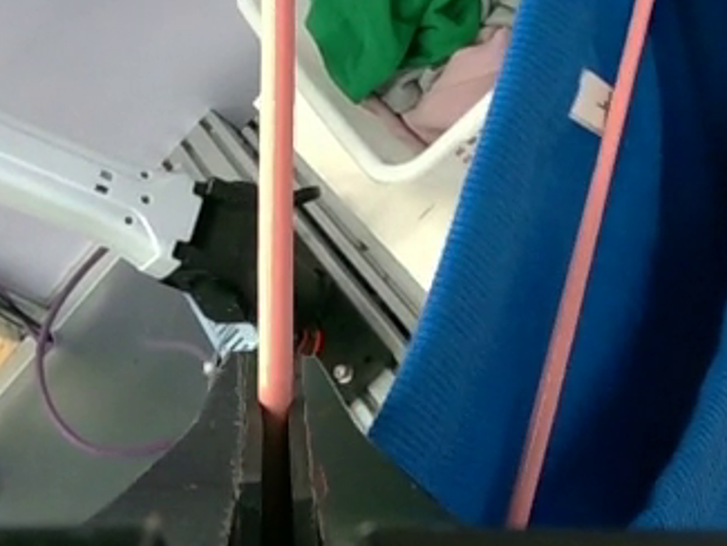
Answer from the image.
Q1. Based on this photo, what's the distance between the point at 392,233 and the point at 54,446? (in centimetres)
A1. They're about 40.1cm apart.

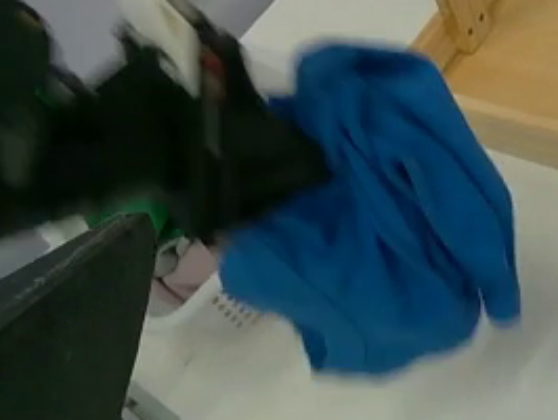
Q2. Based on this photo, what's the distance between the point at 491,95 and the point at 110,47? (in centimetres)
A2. They're about 46.5cm apart.

